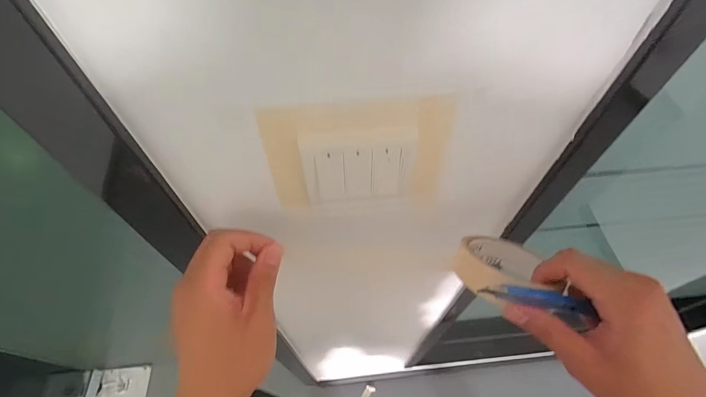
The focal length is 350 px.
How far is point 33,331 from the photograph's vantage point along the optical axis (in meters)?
1.333

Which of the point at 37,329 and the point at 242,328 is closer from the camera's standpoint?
the point at 242,328

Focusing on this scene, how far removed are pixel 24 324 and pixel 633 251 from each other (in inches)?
94.25

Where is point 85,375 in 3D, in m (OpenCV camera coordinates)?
(-1.057, 0.698, 1.382)

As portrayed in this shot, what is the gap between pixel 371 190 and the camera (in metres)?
0.290

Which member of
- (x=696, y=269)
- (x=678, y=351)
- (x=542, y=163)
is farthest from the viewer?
(x=696, y=269)

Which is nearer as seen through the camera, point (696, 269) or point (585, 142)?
point (585, 142)

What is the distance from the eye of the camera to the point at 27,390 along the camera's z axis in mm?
1266

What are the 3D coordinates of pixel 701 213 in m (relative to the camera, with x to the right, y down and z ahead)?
(1.151, 0.048, 1.155)

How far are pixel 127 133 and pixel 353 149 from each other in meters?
0.149

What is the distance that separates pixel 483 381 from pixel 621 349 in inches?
48.08

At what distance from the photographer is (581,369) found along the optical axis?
0.252 meters

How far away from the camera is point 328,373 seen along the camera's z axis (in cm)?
129.2

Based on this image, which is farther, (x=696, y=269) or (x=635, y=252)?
(x=635, y=252)

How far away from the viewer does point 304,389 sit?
4.149 feet

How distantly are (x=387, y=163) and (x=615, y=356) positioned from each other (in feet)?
0.671

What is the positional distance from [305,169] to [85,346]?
165.1cm

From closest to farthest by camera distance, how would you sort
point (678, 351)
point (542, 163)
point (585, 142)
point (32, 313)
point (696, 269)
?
1. point (678, 351)
2. point (585, 142)
3. point (542, 163)
4. point (696, 269)
5. point (32, 313)

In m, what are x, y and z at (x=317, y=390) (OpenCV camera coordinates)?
(-0.131, 0.702, 1.281)

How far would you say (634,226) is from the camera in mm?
1389

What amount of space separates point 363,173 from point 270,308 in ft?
0.431

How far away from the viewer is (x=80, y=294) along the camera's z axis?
1.452 metres

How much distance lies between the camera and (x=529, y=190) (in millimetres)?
338
